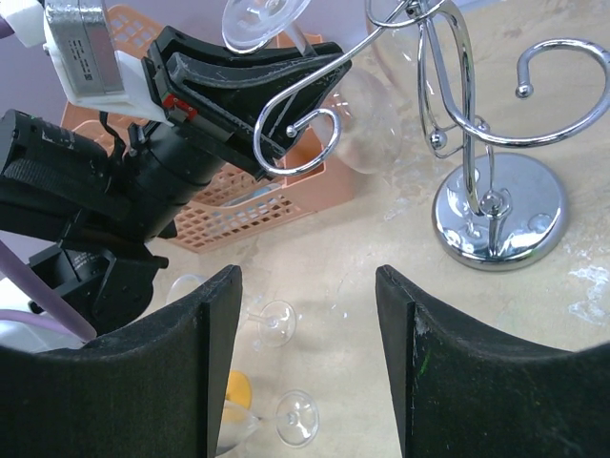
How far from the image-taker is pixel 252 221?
609mm

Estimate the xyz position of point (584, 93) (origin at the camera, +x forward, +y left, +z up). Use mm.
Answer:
(442, -327, 169)

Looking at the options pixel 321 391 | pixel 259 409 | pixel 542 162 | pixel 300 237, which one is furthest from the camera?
pixel 300 237

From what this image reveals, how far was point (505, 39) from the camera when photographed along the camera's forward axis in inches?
20.56

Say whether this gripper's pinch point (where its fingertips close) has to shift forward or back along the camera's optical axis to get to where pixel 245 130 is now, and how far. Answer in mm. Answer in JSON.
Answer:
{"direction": "forward", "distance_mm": 100}

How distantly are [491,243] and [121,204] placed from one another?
0.374m

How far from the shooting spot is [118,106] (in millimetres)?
200

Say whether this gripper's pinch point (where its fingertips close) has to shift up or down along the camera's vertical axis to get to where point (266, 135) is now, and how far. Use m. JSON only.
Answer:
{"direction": "up", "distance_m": 0.085}

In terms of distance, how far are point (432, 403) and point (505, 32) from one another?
60.4cm

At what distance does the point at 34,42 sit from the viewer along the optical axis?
0.185 m

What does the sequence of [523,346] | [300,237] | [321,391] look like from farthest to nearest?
[300,237] → [321,391] → [523,346]

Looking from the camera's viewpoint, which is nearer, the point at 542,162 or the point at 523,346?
the point at 523,346

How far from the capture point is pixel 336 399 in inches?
18.59

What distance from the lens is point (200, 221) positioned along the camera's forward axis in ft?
1.949

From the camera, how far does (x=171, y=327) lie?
0.280 ft

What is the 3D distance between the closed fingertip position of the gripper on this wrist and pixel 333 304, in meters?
0.381

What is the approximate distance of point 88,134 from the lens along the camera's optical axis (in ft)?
1.660

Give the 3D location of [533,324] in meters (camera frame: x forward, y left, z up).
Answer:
(0.391, -0.234, -0.096)

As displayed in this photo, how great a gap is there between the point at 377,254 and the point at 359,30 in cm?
42.0

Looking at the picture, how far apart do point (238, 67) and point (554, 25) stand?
476 millimetres

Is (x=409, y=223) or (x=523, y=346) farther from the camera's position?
(x=409, y=223)

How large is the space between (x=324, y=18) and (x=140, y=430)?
719 millimetres

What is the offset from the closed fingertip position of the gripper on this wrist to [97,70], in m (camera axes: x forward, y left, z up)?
(0.034, 0.105, 0.097)

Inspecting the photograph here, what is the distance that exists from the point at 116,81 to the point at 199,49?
2.50 inches

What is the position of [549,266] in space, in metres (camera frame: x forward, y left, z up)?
(0.401, -0.258, -0.035)

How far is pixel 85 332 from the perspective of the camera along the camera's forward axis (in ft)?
0.859
